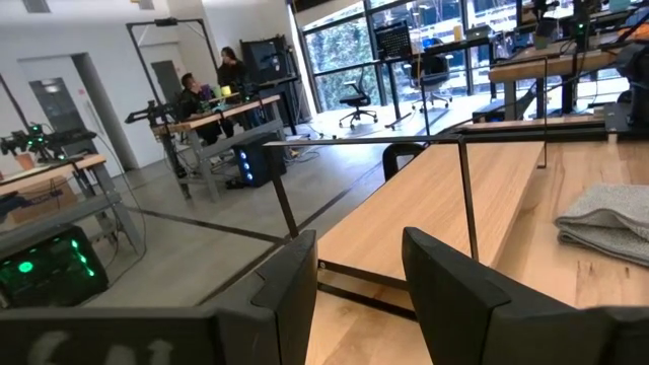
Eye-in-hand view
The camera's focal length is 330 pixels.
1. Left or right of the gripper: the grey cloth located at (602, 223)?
Right
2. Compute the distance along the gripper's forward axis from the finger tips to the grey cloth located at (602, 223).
217 millimeters
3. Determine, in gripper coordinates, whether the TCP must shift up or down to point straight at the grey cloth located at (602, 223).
Down
